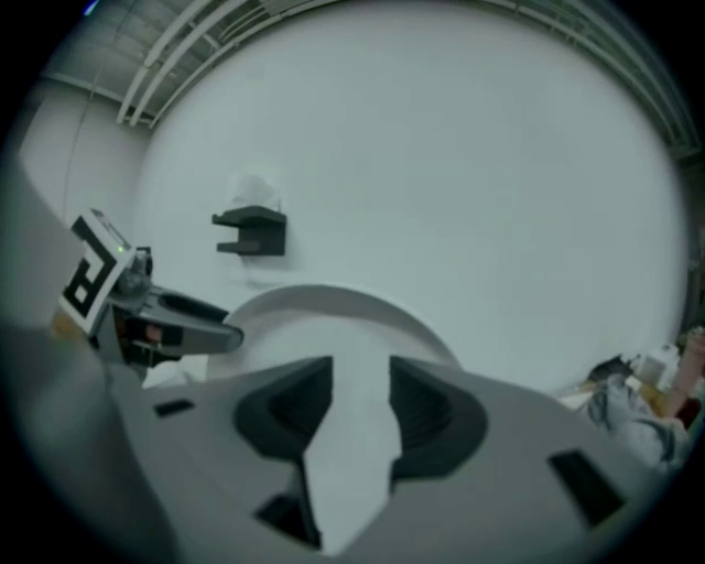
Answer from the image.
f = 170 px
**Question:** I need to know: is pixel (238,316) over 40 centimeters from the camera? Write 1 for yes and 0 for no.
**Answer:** 0

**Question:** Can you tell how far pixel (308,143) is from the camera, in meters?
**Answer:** Somewhere near 0.338 meters.

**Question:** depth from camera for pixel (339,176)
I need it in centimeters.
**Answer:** Pixel (339,176) sits about 33.1 centimeters away.

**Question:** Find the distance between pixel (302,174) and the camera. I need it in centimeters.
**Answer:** Approximately 34.9 centimeters.

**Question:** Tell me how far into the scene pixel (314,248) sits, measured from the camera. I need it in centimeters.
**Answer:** The camera is 36.0 centimeters from pixel (314,248).

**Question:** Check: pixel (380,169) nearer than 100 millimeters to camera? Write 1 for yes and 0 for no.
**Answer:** 0

